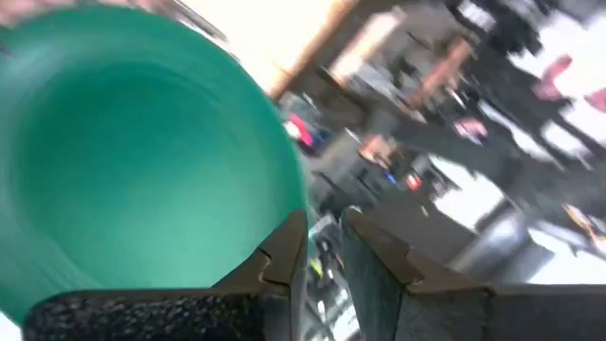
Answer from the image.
depth of the green plate near (142,161)
A. 0.18m
B. 0.35m
C. 0.09m
=> A. 0.18m
depth of the surface at (362,101)
A. 0.47m
B. 0.22m
=> A. 0.47m
depth of the surface at (498,244)
A. 7.30m
B. 3.34m
=> B. 3.34m
depth of the surface at (513,277)
A. 6.76m
B. 3.26m
=> B. 3.26m
depth of the surface at (211,252)
A. 0.18m
B. 0.36m
=> A. 0.18m
depth of the surface at (463,148)
A. 0.74m
B. 0.42m
=> B. 0.42m
Which of the surface at (390,325) and the surface at (525,268) is at the front, depth-wise?
A. the surface at (525,268)
B. the surface at (390,325)
=> B. the surface at (390,325)
Can you measure the surface at (211,252) to the green plate near (142,161)?
A. 0.30m
B. 0.14m
C. 0.07m
D. 0.03m
=> C. 0.07m
